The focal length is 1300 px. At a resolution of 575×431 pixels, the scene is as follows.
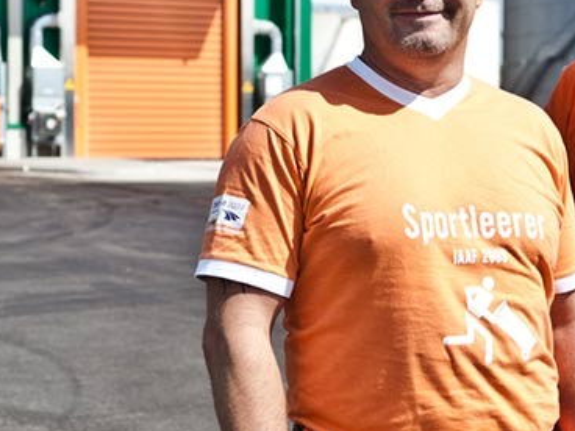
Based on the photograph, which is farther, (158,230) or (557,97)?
(158,230)

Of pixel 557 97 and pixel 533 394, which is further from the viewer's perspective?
pixel 557 97

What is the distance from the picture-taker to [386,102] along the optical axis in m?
2.45

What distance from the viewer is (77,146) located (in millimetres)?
29220

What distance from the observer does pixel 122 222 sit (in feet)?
49.1

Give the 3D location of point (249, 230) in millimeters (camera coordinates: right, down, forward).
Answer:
(-68, 26, 2343)

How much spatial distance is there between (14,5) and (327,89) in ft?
88.1

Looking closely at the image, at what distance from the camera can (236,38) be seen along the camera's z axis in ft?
99.7

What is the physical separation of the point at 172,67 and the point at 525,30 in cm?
1731

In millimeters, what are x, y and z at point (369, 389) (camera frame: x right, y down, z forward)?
(149, 315, 2377)

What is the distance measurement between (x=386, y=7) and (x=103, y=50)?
27.5 meters

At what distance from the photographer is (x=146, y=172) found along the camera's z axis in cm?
2441

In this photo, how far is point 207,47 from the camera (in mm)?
30511

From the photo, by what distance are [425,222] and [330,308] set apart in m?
0.24

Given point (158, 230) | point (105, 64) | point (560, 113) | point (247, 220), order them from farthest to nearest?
point (105, 64), point (158, 230), point (560, 113), point (247, 220)

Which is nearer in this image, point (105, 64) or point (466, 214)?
point (466, 214)

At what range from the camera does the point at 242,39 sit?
3023 cm

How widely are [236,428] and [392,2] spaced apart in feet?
2.78

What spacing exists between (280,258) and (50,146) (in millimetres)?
26375

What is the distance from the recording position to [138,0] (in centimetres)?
2979

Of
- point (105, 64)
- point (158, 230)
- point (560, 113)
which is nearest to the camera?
point (560, 113)

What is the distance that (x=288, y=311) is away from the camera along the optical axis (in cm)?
247

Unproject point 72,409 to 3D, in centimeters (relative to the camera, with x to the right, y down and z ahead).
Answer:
(-106, 96, 664)
